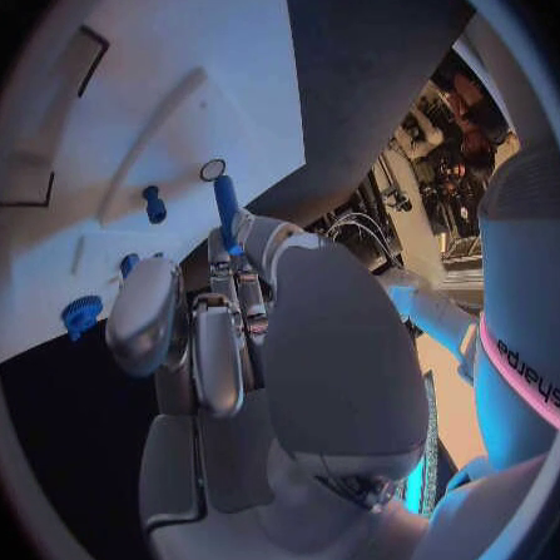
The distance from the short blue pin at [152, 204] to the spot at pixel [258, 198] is 15 centimeters.
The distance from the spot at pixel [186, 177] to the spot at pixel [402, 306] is 51 centimeters.
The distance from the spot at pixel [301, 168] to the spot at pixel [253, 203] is 8 centimeters.
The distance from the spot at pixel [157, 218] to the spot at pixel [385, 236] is 62 centimeters.
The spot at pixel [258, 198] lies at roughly 23 centimeters from the camera.
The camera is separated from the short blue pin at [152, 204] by 9 centimeters.
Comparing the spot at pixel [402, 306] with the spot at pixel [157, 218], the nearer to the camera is the spot at pixel [157, 218].
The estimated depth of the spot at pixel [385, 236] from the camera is 51 centimeters.
